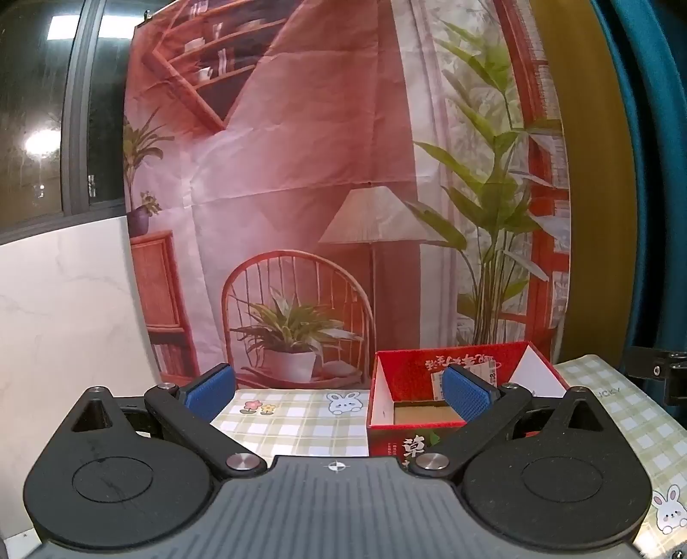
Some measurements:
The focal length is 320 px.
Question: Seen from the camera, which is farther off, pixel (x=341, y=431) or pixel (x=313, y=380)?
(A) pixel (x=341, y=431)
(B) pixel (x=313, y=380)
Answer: (B)

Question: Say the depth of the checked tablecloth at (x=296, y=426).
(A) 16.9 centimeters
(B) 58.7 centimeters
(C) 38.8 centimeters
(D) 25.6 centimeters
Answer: (B)

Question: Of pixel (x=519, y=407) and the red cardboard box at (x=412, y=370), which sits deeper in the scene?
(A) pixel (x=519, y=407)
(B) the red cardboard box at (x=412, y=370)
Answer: (B)

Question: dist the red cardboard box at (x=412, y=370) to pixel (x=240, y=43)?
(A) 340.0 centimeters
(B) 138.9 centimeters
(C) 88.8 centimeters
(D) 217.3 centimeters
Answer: (C)

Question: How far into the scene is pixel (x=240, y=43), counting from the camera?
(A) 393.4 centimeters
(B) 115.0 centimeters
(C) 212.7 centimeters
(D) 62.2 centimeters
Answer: (D)

